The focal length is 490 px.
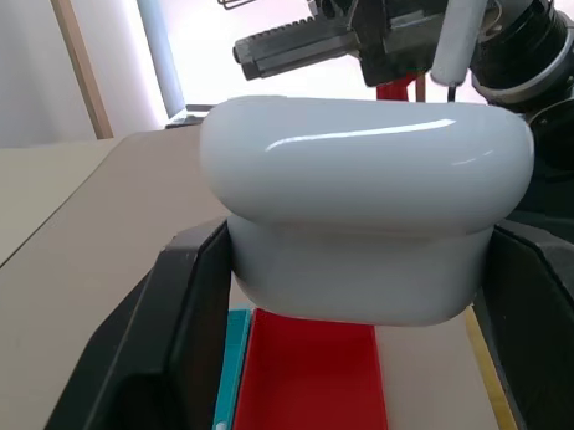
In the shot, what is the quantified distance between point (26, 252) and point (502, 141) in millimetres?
511

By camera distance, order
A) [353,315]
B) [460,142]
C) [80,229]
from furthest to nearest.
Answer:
[80,229] > [353,315] > [460,142]

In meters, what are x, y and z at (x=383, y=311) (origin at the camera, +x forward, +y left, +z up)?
(0.095, -0.019, -0.019)

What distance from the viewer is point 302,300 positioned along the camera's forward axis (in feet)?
0.318

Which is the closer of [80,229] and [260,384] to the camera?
[260,384]

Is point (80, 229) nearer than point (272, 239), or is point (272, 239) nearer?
point (272, 239)

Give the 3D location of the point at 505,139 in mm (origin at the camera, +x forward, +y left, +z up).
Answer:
(72, -33, 11)

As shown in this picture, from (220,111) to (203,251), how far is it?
2.4 cm

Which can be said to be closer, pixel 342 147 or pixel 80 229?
pixel 342 147

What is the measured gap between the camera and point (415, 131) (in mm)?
74

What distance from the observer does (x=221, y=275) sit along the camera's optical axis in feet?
0.306

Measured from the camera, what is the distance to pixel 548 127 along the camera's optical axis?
30.6 cm

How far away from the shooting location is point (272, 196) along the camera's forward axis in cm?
7.8

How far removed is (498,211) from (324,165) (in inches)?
1.11

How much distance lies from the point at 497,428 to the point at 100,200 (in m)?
0.480

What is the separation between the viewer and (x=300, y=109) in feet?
0.259

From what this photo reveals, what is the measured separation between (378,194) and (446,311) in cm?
3.2

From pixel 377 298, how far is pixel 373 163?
3.2cm

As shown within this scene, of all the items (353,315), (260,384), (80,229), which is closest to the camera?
(353,315)

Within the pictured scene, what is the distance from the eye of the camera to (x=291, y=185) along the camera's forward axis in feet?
0.250

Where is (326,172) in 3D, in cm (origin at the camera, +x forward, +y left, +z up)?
(7.5, -0.6, 0.7)

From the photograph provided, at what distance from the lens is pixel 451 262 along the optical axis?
0.289ft

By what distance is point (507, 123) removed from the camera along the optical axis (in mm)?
74
